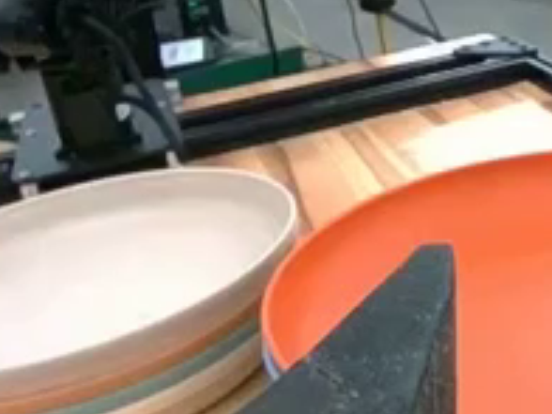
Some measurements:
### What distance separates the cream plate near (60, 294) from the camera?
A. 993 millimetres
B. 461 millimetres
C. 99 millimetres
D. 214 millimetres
B. 461 millimetres

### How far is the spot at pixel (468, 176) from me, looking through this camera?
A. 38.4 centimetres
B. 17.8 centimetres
A. 38.4 centimetres

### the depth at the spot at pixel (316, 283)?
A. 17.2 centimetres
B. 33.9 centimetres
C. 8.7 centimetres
B. 33.9 centimetres

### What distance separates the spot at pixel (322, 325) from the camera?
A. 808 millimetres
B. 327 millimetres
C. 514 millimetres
B. 327 millimetres

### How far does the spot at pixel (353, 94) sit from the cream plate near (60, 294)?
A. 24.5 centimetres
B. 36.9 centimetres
B. 36.9 centimetres

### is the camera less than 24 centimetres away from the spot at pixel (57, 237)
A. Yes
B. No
B. No

